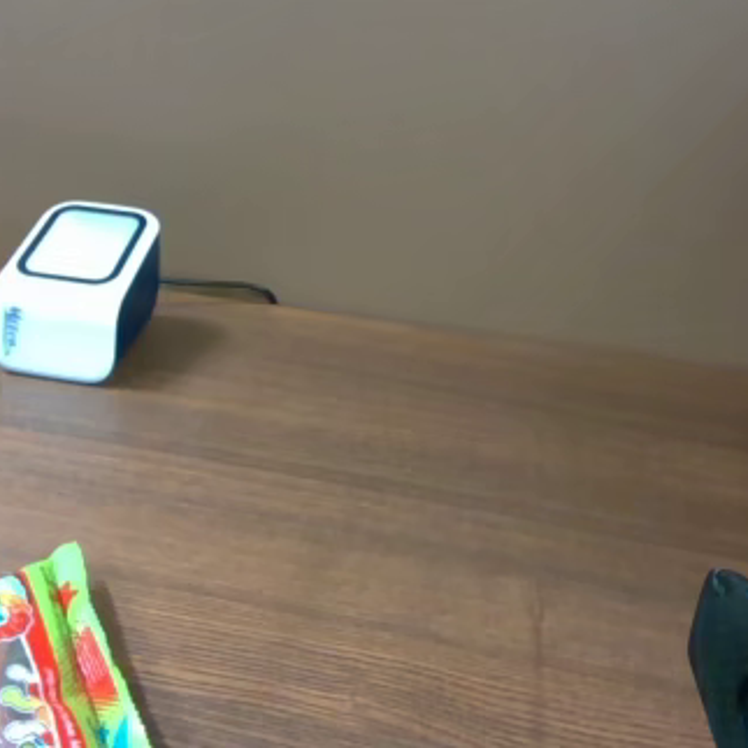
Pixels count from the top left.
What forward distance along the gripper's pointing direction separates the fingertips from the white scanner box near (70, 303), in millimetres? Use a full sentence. Ignoring sideways offset, the white scanner box is ahead of the fingertips along the gripper's axis by 375 millimetres.
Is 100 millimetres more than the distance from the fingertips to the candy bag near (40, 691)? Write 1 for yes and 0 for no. 0
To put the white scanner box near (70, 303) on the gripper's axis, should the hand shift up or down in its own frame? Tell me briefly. Move down.
